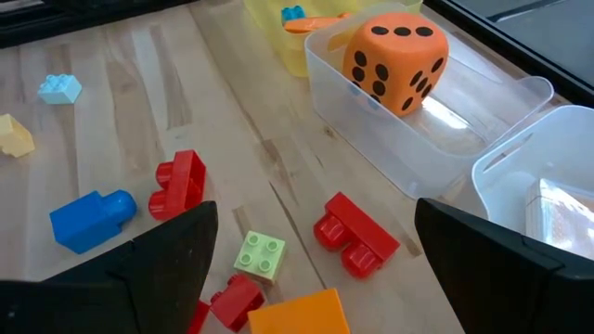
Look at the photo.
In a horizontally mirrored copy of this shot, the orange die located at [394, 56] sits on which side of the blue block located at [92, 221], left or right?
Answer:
Left
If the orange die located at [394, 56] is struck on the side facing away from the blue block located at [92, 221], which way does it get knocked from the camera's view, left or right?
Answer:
Left
